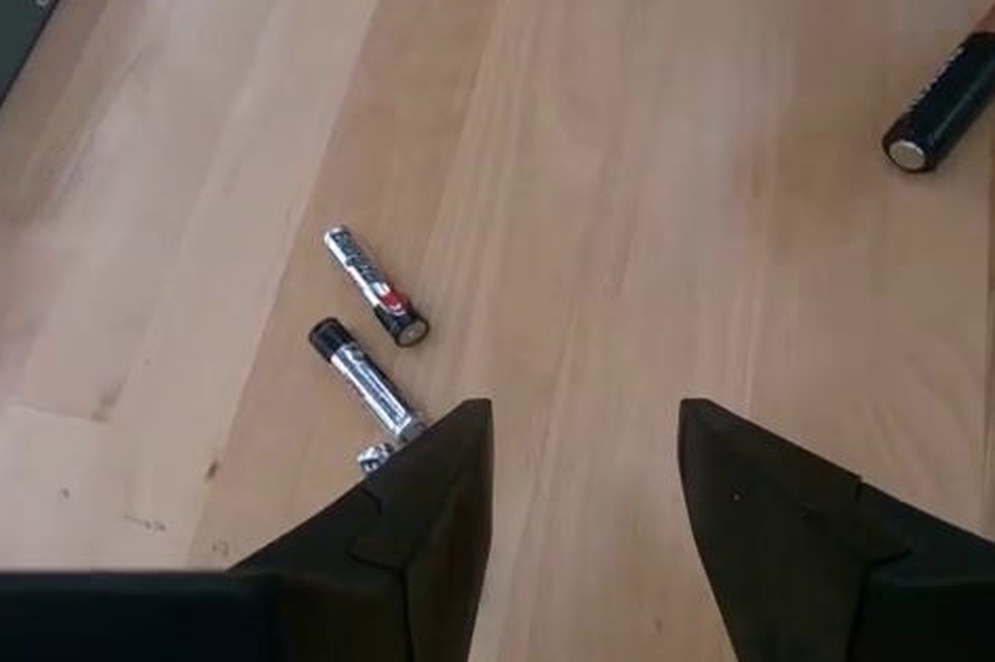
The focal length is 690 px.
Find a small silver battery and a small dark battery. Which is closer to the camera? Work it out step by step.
Small silver battery: pixel (395, 310), depth ≈ 18.2 cm
Small dark battery: pixel (920, 140), depth ≈ 15.3 cm
Depths: 15.3 < 18.2
Closer: small dark battery
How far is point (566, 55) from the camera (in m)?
0.205
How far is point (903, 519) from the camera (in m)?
0.067
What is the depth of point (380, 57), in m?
0.228
